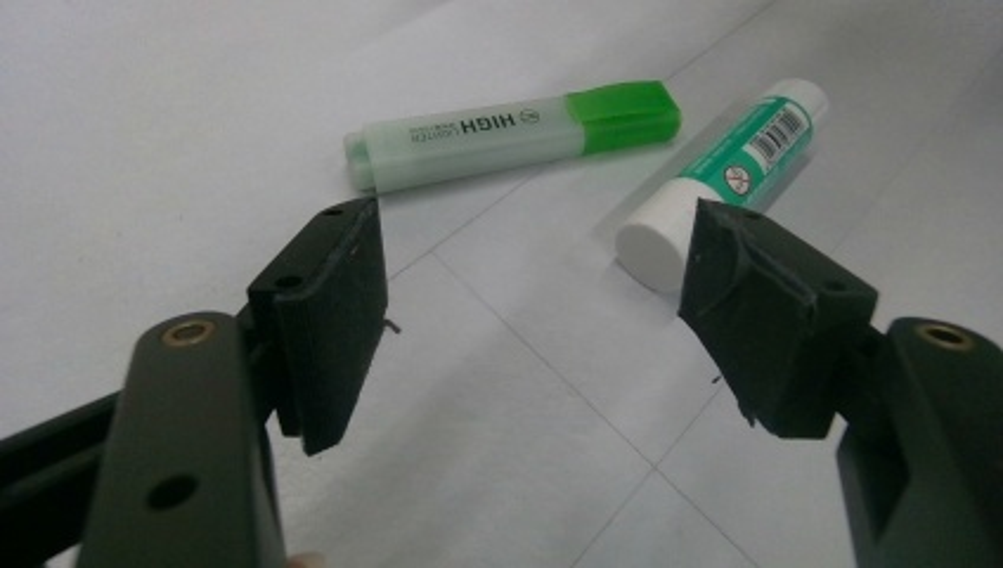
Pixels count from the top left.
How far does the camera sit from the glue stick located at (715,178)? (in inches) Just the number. 6.1
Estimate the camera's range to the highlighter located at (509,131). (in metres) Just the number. 0.176
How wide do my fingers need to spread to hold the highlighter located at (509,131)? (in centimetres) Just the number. 2.2
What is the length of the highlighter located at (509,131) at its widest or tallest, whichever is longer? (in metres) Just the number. 0.119
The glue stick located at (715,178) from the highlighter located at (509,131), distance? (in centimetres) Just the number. 6.9
